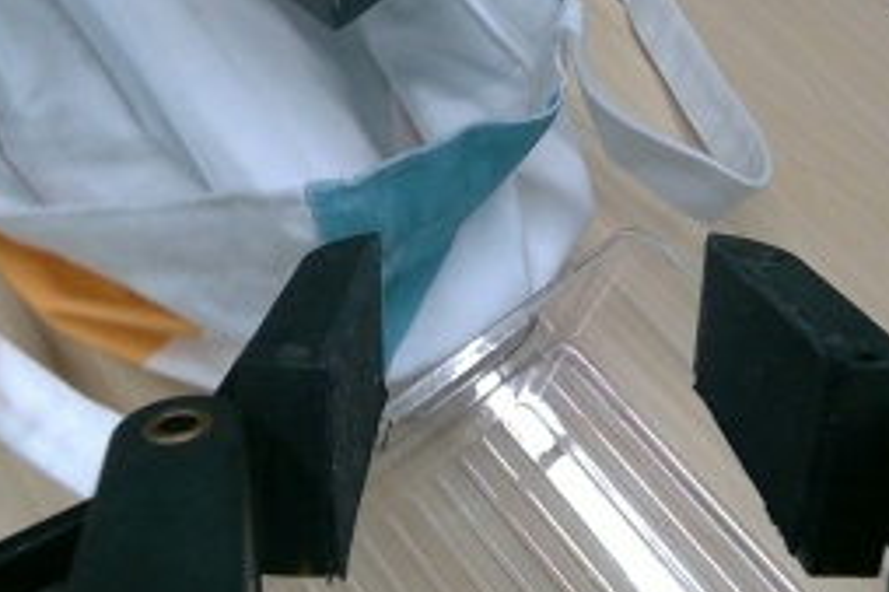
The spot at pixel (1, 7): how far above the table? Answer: 1.3 inches.
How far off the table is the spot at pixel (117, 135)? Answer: 0.7 inches.
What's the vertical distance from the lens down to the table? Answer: 9.9 inches.
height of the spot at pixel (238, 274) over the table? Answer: 2.9 inches.
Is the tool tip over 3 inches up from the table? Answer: Yes.
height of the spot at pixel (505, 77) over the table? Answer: 2.1 inches.
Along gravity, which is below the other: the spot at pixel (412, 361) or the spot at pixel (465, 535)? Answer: The spot at pixel (465, 535).
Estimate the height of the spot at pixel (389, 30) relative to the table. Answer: 1.3 inches.
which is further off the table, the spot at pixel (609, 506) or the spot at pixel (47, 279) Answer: The spot at pixel (47, 279).
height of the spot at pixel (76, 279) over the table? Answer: 1.6 inches.
